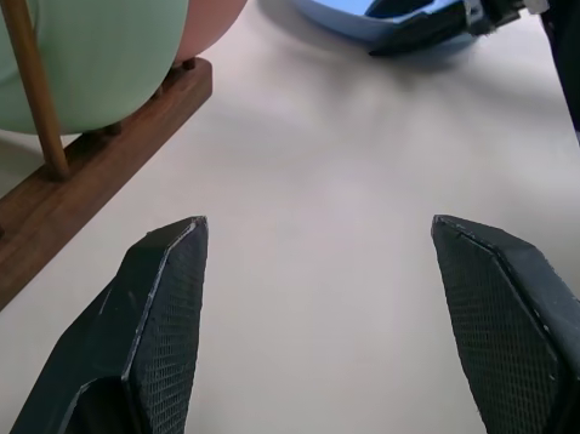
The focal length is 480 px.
What's the distance from my viewpoint to the surface at (307, 377) (cm)? Roughly is fine.
16
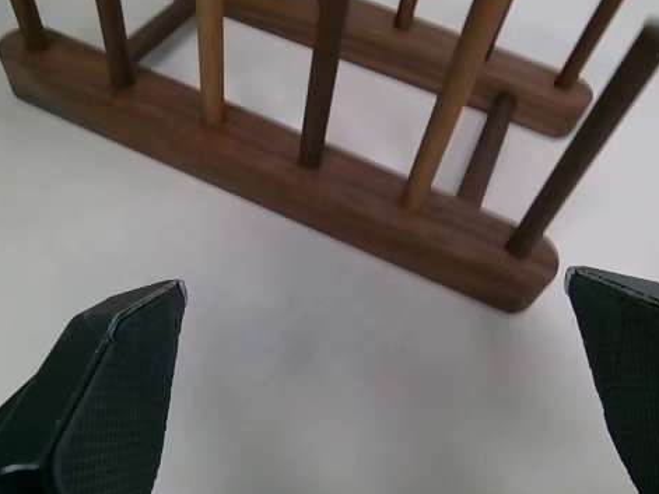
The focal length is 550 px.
What's the distance from my viewpoint to the surface at (214, 231) (cm)? Roughly is fine.
19
